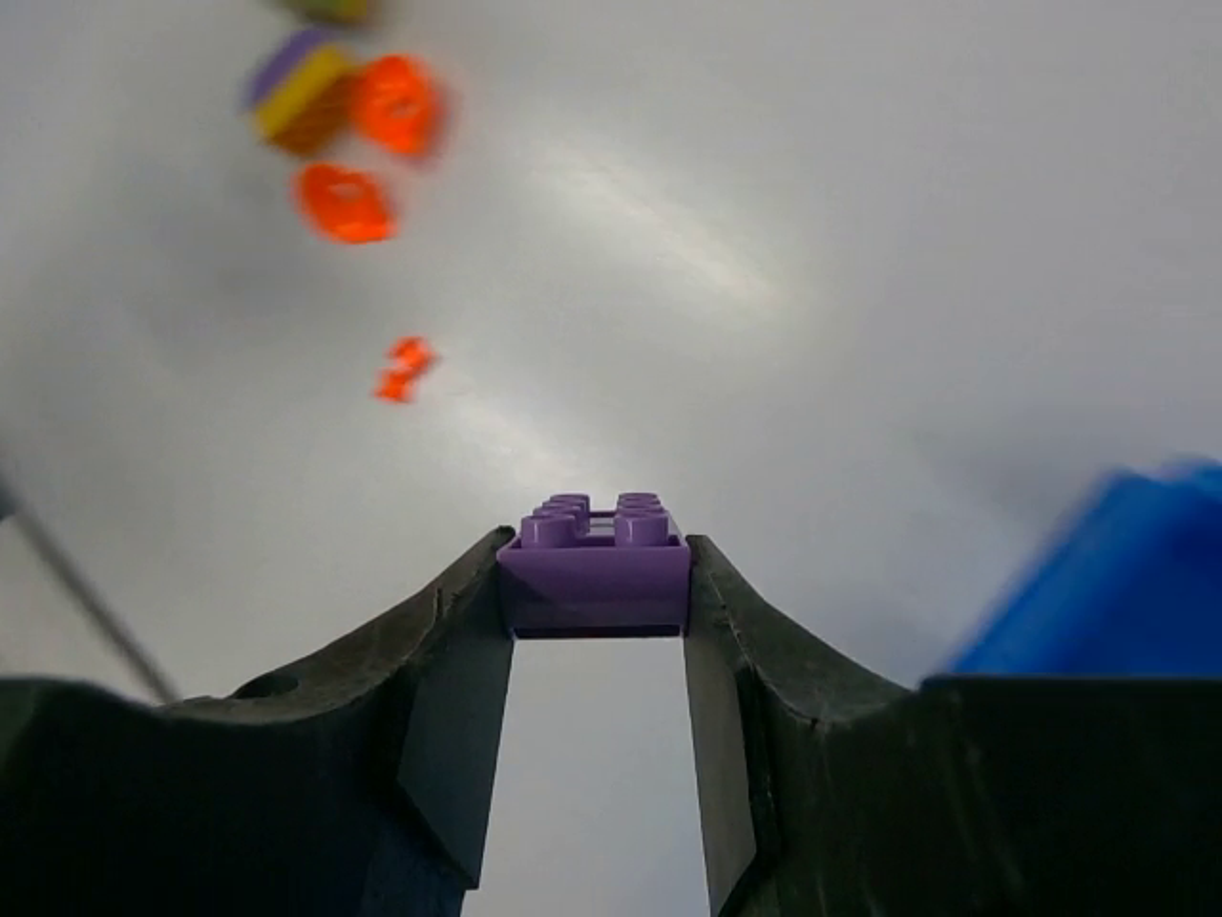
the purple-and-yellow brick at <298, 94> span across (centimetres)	6.5
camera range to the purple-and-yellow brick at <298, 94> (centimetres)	40.0
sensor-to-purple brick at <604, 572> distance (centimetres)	13.2
